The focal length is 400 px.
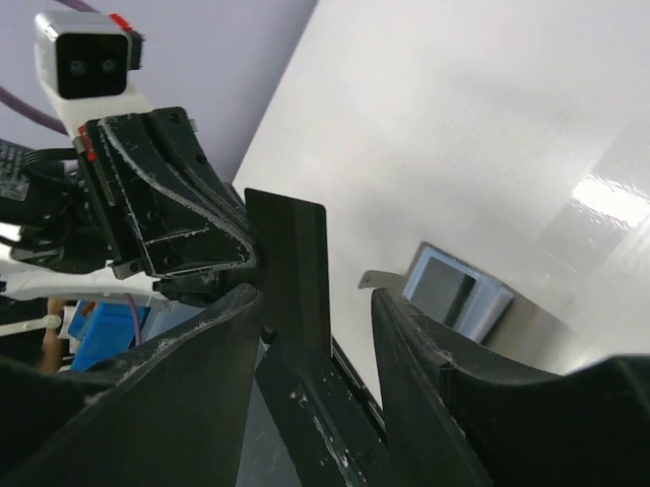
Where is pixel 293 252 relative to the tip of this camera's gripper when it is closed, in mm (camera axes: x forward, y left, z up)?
(44, 12, 13)

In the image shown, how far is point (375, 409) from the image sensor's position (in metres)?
0.417

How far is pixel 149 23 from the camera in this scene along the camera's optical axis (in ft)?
2.019

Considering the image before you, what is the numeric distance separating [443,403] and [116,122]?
232 mm

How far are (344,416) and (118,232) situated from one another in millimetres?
313

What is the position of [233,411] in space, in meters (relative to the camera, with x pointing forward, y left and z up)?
(0.101, 0.023, -0.043)

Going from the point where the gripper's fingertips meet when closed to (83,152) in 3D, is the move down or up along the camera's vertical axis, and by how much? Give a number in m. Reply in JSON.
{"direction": "up", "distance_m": 0.070}

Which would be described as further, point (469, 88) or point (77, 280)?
point (77, 280)

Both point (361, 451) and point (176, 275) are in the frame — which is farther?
point (361, 451)

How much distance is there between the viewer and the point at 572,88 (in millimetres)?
319

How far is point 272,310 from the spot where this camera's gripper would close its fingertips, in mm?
77

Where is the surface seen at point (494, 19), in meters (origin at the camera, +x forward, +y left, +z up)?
(0.388, -0.169, 0.217)

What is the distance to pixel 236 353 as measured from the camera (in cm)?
10.3

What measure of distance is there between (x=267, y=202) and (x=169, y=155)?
0.284 ft

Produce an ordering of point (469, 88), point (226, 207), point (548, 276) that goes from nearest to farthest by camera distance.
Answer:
point (226, 207)
point (548, 276)
point (469, 88)

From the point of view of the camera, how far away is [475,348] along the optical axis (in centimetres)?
8.5

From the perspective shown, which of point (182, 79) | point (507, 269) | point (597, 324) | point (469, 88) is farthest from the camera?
point (182, 79)

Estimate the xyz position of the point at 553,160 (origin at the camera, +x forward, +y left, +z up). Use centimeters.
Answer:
(32.0, -18.6, 6.5)

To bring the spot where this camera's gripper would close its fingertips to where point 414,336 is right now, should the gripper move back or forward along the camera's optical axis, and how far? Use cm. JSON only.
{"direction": "back", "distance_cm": 5.8}

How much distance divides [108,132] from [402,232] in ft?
0.958

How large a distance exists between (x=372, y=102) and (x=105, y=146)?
352 millimetres

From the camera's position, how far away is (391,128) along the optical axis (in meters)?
0.466

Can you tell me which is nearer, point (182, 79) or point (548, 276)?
point (548, 276)

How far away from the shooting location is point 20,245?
309 mm

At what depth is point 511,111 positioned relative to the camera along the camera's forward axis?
1.163 ft

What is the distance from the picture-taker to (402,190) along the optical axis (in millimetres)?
435

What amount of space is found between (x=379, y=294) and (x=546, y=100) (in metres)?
0.296
